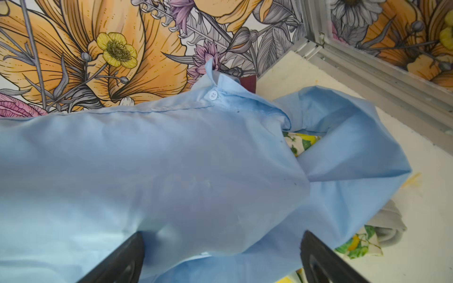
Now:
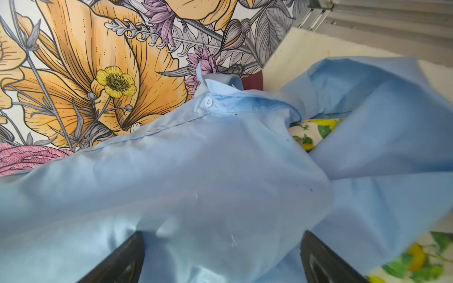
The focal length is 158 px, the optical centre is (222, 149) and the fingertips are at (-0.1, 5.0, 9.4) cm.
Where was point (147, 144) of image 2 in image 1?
[157, 119]
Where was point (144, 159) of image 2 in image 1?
[153, 134]
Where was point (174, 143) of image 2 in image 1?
[183, 125]
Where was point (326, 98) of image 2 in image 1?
[309, 118]
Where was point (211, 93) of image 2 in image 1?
[218, 87]
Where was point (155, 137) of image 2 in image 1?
[164, 115]
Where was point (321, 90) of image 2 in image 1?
[306, 110]
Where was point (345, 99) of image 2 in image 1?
[323, 122]
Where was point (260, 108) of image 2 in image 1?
[259, 111]
